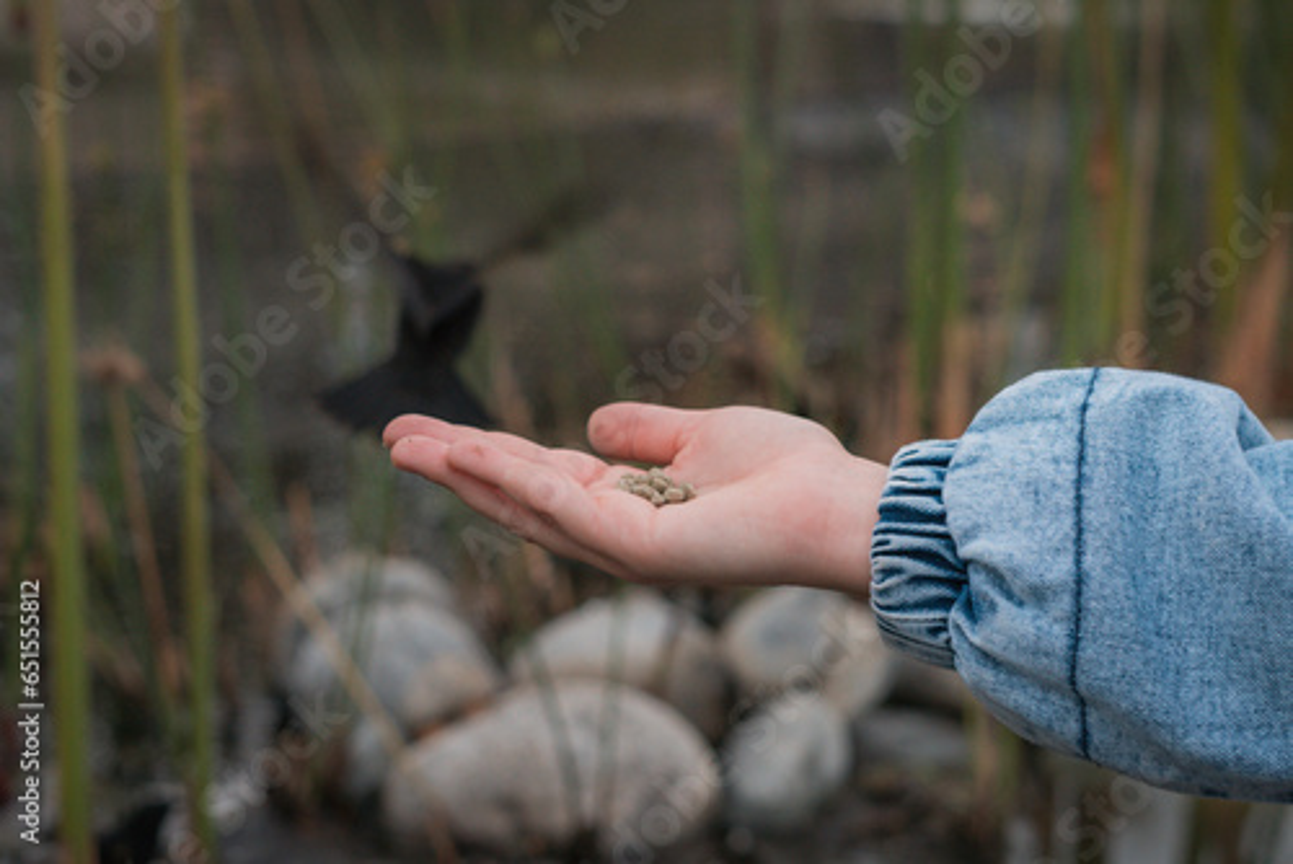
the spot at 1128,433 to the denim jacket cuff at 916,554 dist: 8.9 centimetres
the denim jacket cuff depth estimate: 77.8 centimetres
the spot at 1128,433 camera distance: 75.1 centimetres
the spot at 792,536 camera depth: 79.4 centimetres
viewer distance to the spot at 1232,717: 73.0 centimetres
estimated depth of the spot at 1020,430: 77.1 centimetres
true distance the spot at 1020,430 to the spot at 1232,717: 12.6 centimetres
